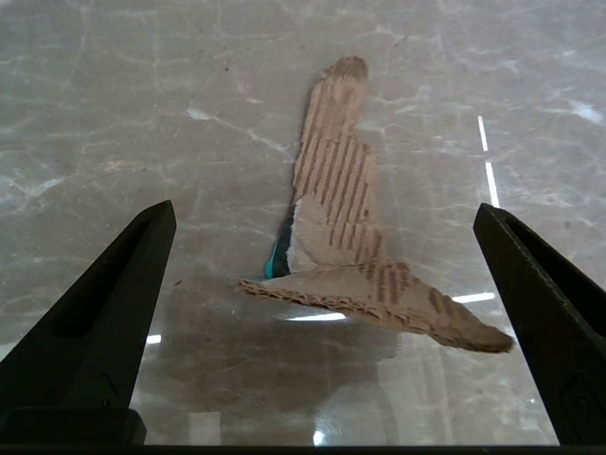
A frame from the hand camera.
- Estimate depth: the spot at [61, 81].
- I'd estimate 16.4 cm.
- Estimate depth: the spot at [40, 405].
- I'd estimate 5.9 cm.
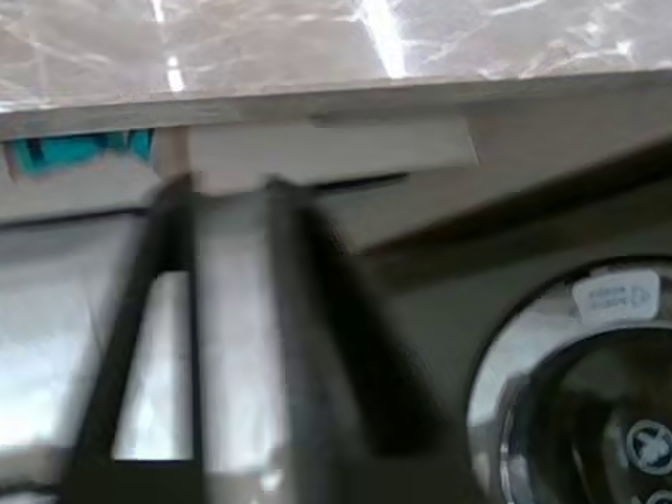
- Estimate depth: the spot at [212, 102].
- I'd estimate 40.1 cm.
- Estimate depth: the spot at [634, 356].
- I'd estimate 104.2 cm.
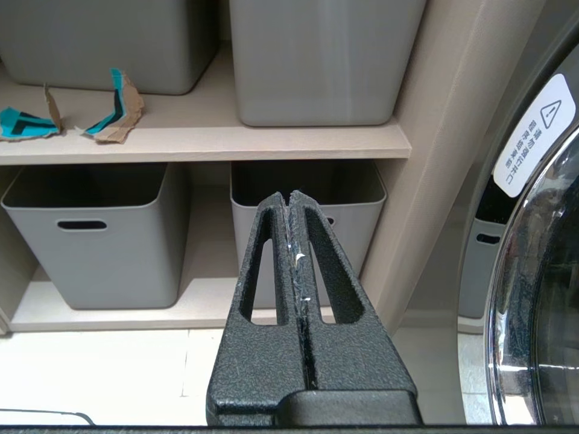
- Estimate depth: the spot at [73, 403].
- I'd estimate 69.1 cm.
- Estimate depth: the spot at [268, 82].
- I'd estimate 52.8 cm.
